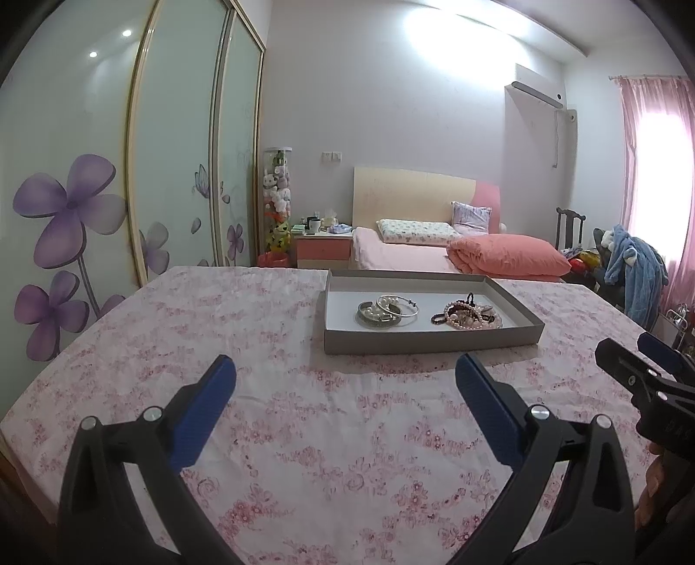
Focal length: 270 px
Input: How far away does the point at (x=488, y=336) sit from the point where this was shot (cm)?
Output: Close to 31.2 centimeters.
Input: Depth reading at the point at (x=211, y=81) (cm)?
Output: Close to 109.5 centimeters.
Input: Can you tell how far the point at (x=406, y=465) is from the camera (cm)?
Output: It's roughly 17.6 centimeters from the lens.
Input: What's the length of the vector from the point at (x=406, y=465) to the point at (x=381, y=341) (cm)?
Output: approx 15.2 centimeters
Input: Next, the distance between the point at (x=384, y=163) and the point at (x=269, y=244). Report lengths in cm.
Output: My estimate is 125.6 centimeters.
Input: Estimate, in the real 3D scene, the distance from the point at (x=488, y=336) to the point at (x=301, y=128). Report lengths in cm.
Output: They're about 234.2 centimeters apart.
